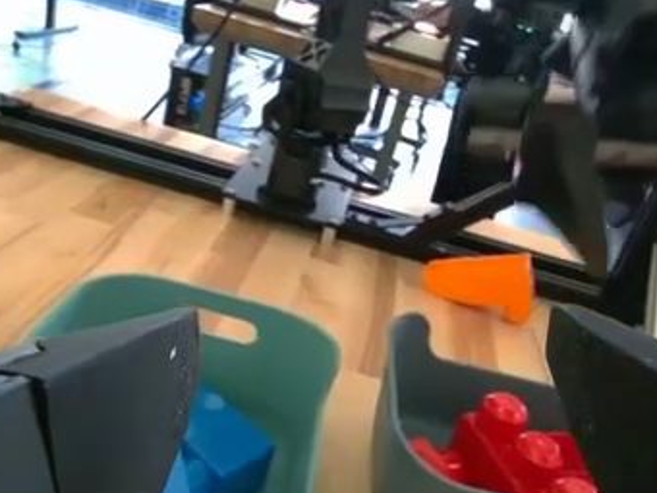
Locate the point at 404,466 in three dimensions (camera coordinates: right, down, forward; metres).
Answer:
(0.035, 0.102, 0.294)

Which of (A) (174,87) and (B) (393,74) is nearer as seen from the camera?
(B) (393,74)

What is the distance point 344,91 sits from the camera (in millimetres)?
599

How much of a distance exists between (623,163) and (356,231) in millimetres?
363

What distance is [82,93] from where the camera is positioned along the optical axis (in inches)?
127.73

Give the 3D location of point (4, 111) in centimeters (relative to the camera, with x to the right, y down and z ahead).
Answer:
(-36.5, -15.3, 69.2)

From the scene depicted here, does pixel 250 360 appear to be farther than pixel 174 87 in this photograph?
No

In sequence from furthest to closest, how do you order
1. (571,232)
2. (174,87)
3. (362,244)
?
(174,87) → (362,244) → (571,232)

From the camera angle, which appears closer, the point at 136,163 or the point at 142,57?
the point at 136,163

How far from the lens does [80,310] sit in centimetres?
32.8

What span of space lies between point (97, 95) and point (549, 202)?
337.6 cm

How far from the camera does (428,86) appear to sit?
6.247ft

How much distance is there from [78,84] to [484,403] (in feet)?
11.427

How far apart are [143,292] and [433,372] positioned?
19.2cm

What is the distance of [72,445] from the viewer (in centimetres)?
6.4

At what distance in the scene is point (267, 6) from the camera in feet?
6.748

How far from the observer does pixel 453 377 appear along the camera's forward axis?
0.416 meters

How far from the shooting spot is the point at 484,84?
306mm

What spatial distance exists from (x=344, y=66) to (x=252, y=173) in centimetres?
17.0

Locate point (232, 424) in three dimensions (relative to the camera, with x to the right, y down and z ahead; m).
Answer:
(-0.051, 0.095, 0.337)

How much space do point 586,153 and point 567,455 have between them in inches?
7.01

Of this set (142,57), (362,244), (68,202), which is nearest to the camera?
(68,202)

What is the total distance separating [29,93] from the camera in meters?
0.785
